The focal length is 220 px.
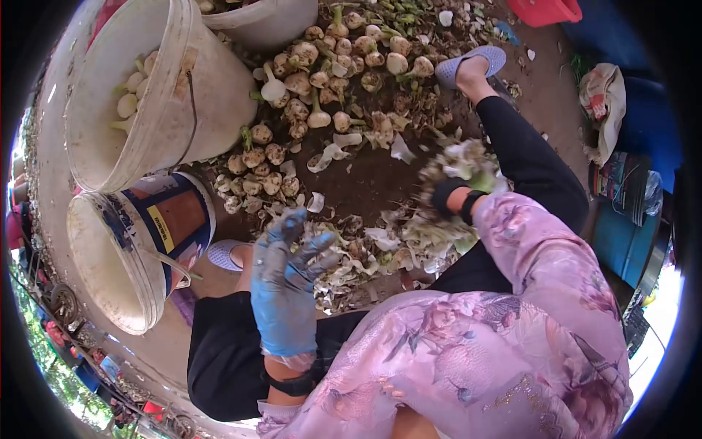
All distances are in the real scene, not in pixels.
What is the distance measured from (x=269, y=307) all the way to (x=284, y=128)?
16.95 inches

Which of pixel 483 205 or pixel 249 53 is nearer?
pixel 483 205

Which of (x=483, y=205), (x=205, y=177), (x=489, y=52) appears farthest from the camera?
(x=205, y=177)

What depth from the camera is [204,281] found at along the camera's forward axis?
2.066ft

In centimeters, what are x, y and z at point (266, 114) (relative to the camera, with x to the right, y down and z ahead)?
(-19.7, -25.3, 47.0)

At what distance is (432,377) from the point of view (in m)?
0.161

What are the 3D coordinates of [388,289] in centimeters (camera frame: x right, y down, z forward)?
(12.4, 21.4, 66.3)

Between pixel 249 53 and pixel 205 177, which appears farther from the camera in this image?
pixel 205 177

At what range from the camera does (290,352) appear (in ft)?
0.606

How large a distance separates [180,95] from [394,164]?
481 millimetres

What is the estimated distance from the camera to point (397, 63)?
402mm

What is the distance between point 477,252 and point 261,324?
1.331 feet

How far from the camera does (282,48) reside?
15.36 inches

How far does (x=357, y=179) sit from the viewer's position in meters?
0.550

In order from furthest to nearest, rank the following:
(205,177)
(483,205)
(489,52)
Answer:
(205,177)
(489,52)
(483,205)

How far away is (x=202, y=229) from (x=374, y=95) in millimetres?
529

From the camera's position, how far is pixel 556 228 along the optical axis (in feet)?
0.574

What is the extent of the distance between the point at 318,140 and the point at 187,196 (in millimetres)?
341

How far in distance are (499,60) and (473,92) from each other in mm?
186

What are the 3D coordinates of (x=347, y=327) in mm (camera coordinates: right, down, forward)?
(-2, 194, 375)

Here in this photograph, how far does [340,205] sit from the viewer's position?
0.573 m

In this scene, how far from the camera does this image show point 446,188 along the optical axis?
0.464 m
